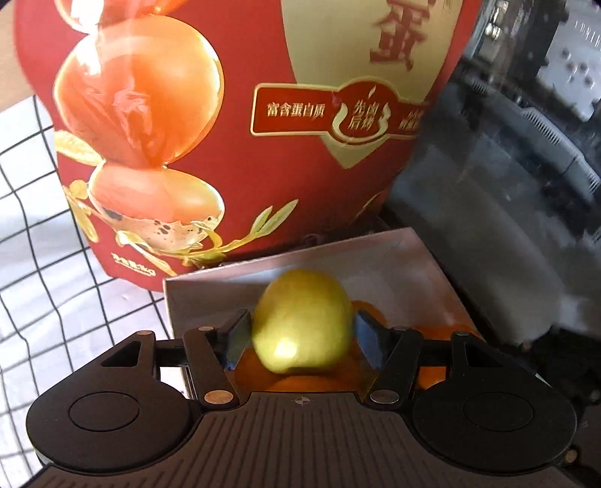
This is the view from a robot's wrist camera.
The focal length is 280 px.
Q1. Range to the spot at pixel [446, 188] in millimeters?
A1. The depth is 224 mm.

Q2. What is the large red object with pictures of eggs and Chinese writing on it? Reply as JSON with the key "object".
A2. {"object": "food package"}

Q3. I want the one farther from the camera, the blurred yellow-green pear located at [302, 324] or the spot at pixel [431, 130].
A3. The spot at pixel [431, 130] is farther.

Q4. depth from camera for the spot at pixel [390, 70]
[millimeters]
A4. That's 118 mm.

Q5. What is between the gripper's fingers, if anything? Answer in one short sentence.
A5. A shiny yellow-green fruit is between the gripper's fingers.

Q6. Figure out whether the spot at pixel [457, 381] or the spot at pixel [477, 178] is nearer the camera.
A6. It looks like the spot at pixel [457, 381] is nearer.

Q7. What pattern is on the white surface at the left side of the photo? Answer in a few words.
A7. Black grid lines

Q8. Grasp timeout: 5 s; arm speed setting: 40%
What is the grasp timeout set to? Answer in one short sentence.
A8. The grasp timeout is set to 5 s.

